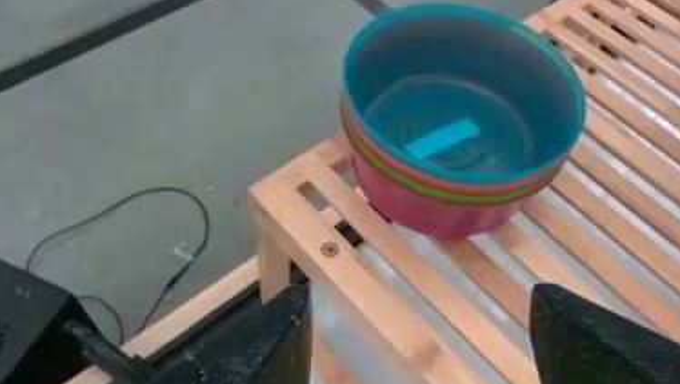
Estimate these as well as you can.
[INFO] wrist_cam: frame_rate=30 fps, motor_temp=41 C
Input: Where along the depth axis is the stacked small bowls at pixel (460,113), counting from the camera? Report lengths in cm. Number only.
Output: 33.1
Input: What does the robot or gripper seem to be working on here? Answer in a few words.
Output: Handling bowls
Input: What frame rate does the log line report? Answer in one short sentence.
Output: The log line reports a frame rate of 30 fps.
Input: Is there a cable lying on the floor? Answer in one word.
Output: Yes
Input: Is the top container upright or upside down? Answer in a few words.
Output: Upright
